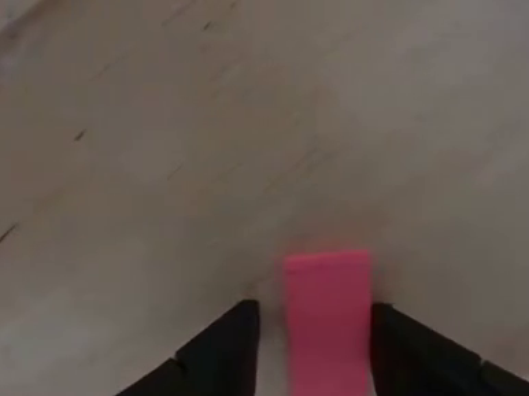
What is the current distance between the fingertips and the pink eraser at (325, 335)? 12 mm
